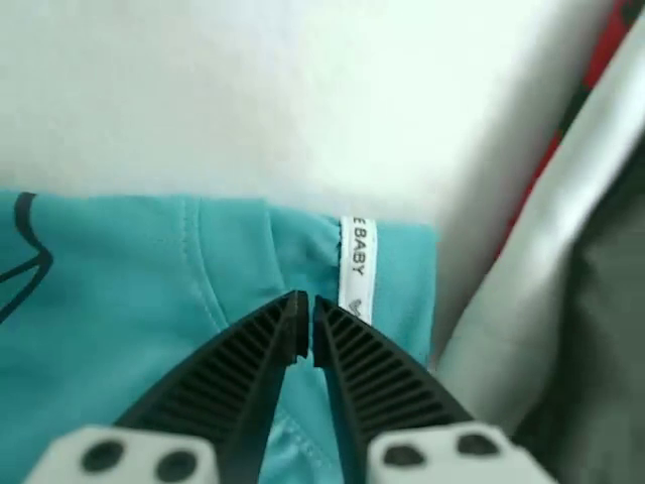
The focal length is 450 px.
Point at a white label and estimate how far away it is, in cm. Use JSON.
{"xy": [356, 263], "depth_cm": 13.3}
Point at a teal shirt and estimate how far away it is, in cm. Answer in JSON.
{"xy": [121, 292], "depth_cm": 13.8}
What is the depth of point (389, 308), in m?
0.137
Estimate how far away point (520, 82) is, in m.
0.127
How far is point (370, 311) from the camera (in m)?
0.136
